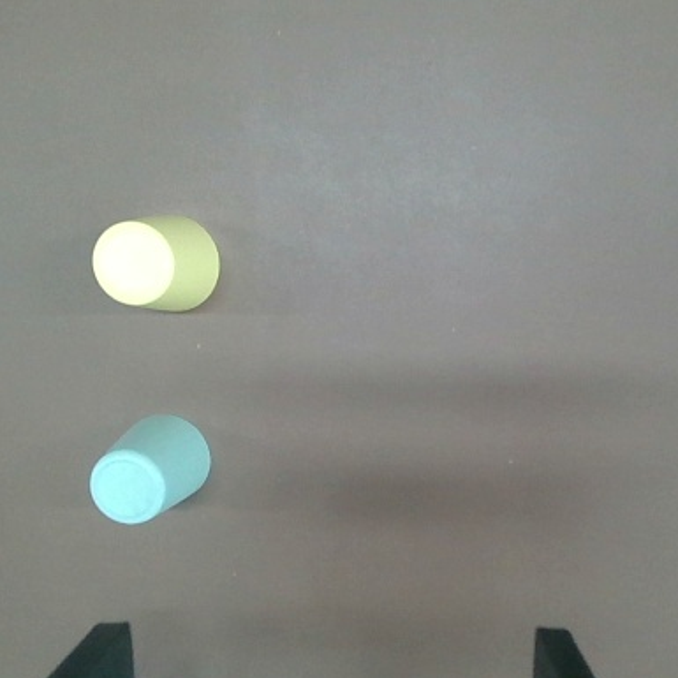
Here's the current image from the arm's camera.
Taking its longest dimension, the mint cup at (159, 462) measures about 0.097 m.
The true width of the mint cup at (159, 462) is 0.064 m.
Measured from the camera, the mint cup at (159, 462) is 0.496 m away.
